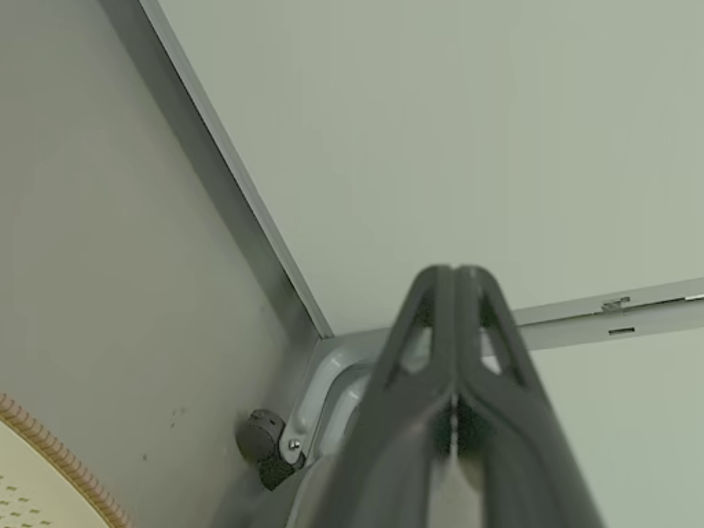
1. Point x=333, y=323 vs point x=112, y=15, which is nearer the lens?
point x=112, y=15
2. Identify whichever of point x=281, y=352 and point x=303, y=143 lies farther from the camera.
point x=281, y=352
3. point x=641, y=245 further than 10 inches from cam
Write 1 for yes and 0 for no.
1
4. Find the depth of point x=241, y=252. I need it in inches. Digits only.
37.9
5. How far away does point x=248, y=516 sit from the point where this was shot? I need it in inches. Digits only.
34.2
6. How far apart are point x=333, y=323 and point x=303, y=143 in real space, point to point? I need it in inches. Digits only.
11.2
